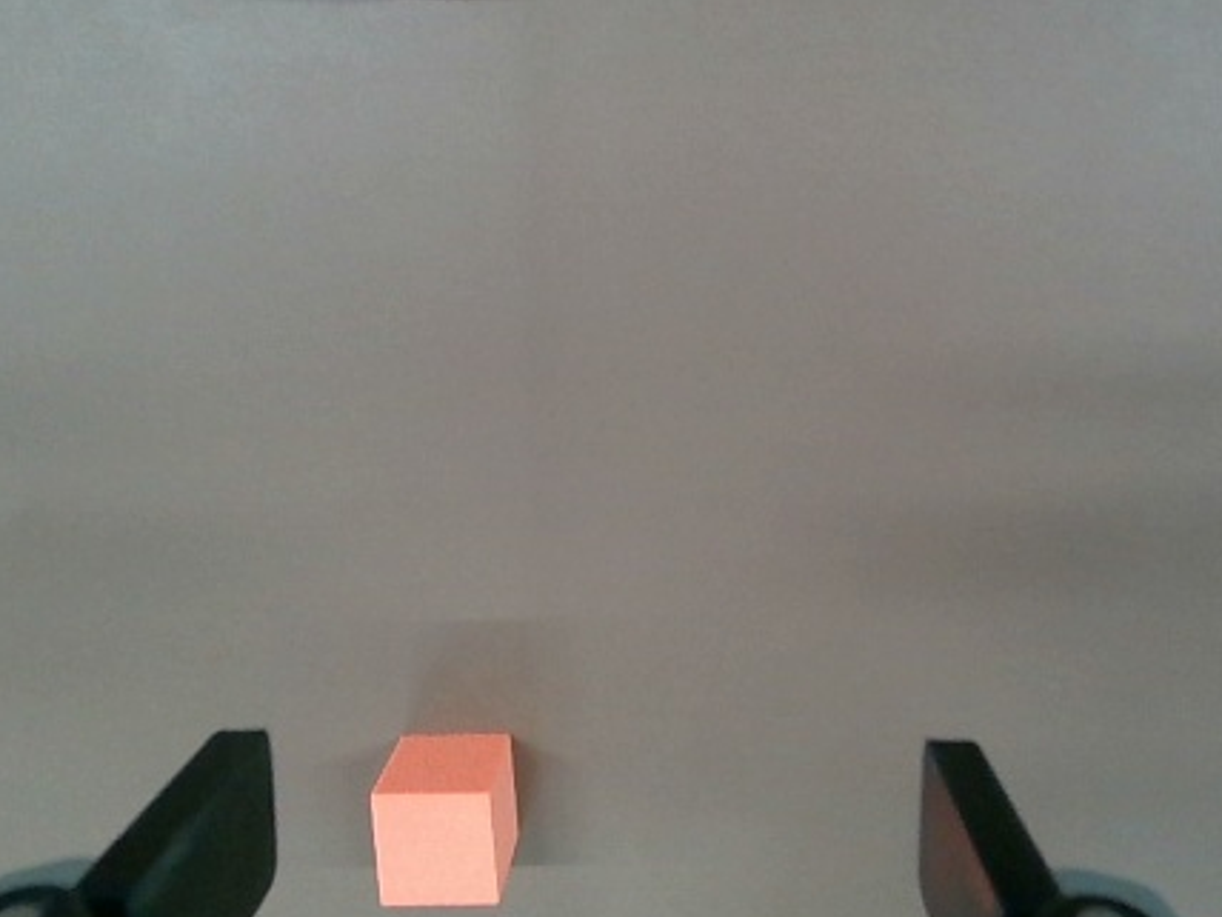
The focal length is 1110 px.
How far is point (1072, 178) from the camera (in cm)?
54.2
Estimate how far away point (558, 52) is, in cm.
53.3
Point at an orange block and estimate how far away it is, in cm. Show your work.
Location: (441, 798)
Edges: (445, 735), (445, 904)
Size in the image = 904 − 735 = 169 px
True size ≈ 8.2 cm
Depth = focal length × true size / size in the image = 1110 × 8.2 / 169 = 53.9 cm
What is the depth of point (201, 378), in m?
0.565
